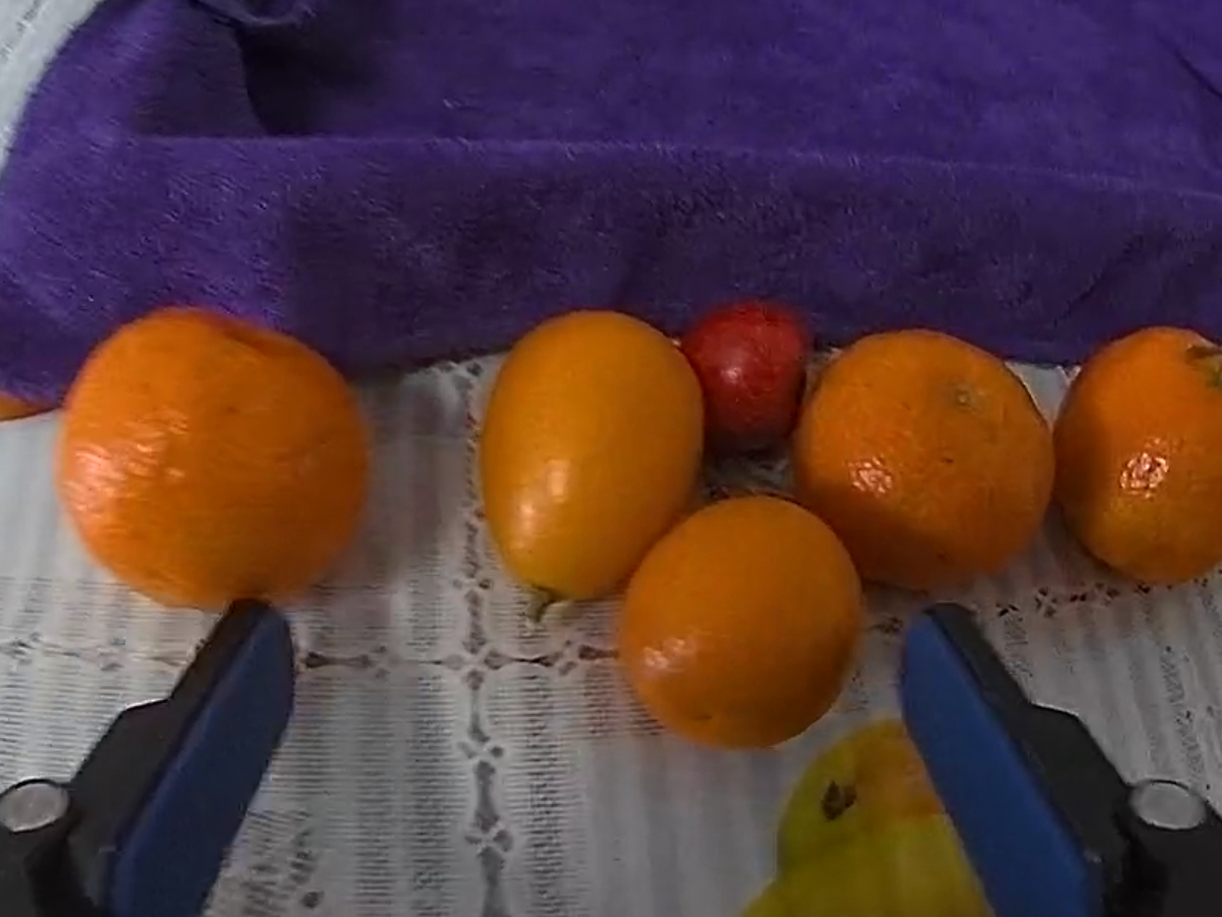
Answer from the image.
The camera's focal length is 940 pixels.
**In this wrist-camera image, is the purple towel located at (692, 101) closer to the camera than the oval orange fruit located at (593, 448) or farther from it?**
farther

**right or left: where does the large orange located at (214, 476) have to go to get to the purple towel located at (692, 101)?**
right

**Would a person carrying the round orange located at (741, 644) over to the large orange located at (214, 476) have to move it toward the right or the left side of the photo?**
left

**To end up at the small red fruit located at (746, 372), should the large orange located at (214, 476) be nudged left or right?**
right

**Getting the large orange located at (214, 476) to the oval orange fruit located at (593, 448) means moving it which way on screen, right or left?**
right

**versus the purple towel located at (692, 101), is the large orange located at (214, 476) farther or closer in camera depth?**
closer

